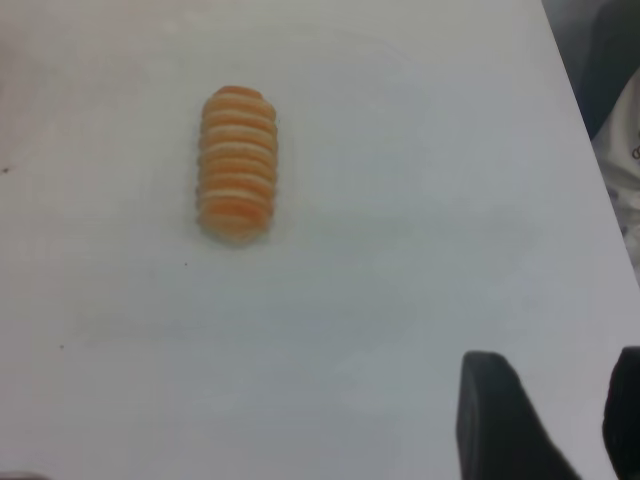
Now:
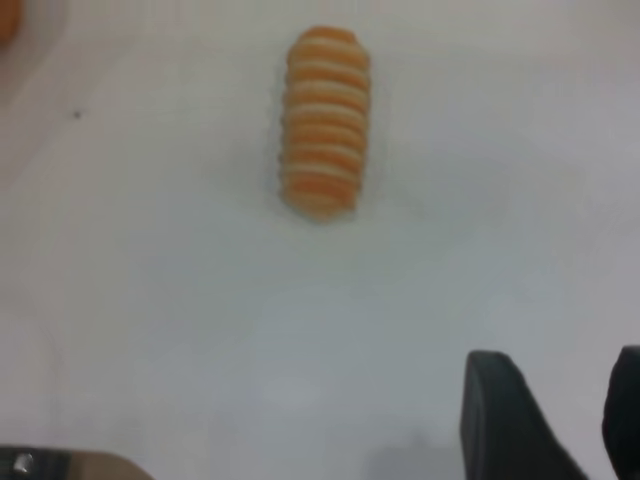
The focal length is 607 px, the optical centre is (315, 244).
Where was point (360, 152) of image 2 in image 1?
[270, 181]
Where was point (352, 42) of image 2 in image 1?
[259, 98]
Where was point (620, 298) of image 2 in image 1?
[507, 295]
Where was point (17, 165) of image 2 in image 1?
out of view
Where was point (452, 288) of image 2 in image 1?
[360, 296]
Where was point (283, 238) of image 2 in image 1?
[203, 263]
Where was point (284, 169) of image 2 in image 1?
[200, 198]
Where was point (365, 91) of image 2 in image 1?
[272, 135]
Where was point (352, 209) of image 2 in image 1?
[265, 231]
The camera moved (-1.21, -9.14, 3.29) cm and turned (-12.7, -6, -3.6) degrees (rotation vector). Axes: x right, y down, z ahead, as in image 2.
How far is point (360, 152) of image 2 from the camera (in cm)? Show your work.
Match in image 1: (270, 181)
Lens distortion: small
Corrected for the turn = (270, 181) rotated by (12.7, 6, 3.6) degrees = (342, 39)
Parallax in y = 39 - 152 = -113 px
Pixels from centre = 39 - 244 = -205 px
Depth = (focal length * move down - pixels from centre * move ahead) / parallax = (607 * (-9.14) - (-205) * 3.29) / (-113) = (-5547.98 - (-674.45)) / (-113) = -4873.53 / (-113) = 43.1 cm
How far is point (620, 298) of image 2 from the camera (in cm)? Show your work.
Match in image 1: (507, 295)
Lens distortion: small
Corrected for the turn = (507, 295) rotated by (12.7, 6, 3.6) degrees = (581, 174)
Parallax in y = 174 - 298 = -124 px
Pixels from centre = 174 - 244 = -70 px
Depth = (focal length * move down - pixels from centre * move ahead) / parallax = (607 * (-9.14) - (-70) * 3.29) / (-124) = (-5547.98 - (-230.3)) / (-124) = -5317.68 / (-124) = 42.9 cm
